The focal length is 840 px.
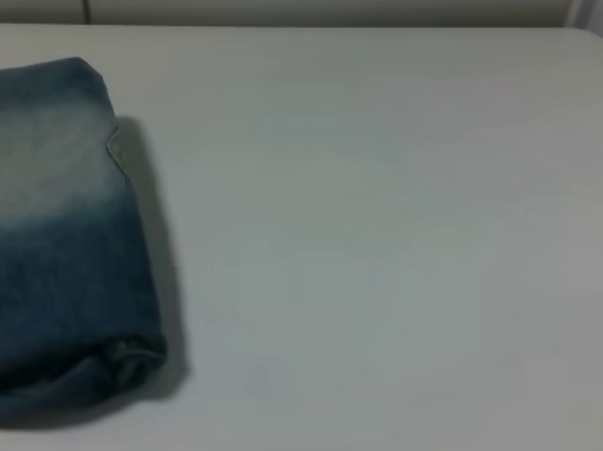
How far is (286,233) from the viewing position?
1.712ft

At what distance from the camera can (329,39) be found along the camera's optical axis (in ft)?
2.221

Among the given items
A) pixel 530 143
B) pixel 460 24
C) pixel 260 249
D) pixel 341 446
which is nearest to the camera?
pixel 341 446

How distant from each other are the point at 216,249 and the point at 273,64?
7.79 inches

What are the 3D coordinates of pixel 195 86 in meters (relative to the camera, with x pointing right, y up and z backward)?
(-0.078, 0.102, -0.622)

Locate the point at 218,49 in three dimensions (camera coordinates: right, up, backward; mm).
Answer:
(-64, 136, -657)

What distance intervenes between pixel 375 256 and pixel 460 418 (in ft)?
0.383

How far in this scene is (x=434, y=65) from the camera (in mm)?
661

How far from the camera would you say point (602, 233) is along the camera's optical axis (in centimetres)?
54.3

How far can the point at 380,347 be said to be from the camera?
466 millimetres

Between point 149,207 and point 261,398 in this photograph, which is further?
point 149,207

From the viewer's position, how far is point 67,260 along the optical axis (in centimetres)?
44.2

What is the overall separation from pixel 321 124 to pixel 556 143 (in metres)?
0.163

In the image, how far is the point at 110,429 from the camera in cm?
41.8

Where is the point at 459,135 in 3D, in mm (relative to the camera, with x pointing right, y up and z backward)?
(110, 63, -603)

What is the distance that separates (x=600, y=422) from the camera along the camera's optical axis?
444 millimetres

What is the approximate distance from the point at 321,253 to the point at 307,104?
146 millimetres

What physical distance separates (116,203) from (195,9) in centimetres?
28.0

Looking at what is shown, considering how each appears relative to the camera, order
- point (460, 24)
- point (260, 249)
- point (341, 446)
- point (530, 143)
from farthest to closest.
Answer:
point (460, 24)
point (530, 143)
point (260, 249)
point (341, 446)

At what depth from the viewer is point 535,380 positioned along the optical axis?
45.9 cm

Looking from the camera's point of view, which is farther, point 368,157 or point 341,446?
point 368,157

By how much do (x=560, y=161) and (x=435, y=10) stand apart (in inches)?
7.96

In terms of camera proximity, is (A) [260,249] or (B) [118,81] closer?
(A) [260,249]
